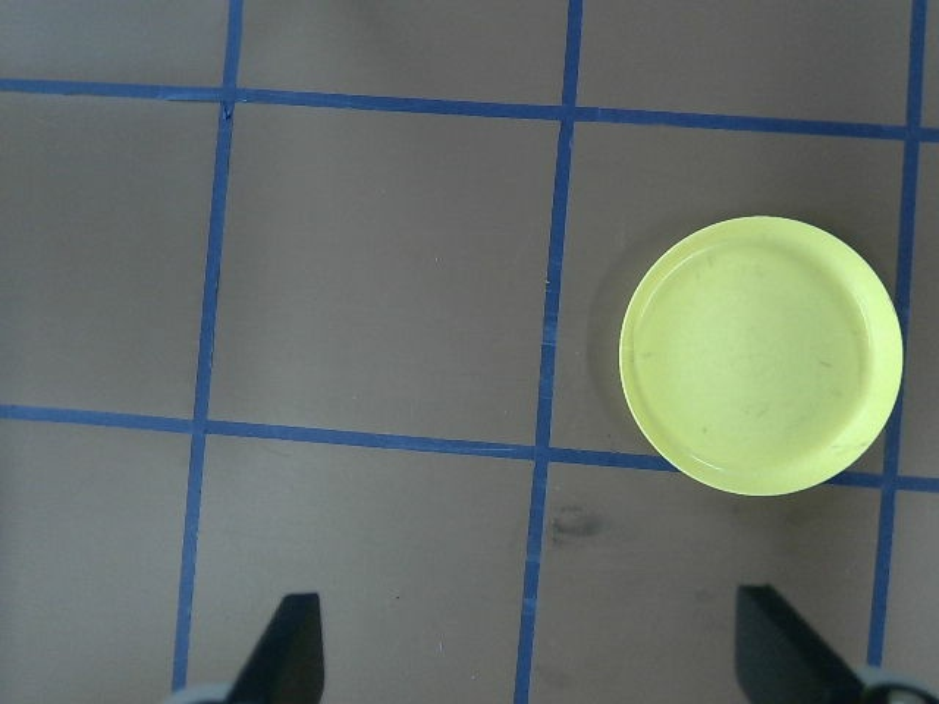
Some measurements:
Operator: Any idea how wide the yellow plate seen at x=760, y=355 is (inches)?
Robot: 7.3 inches
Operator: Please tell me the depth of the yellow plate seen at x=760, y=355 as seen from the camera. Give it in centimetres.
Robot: 46.3 centimetres
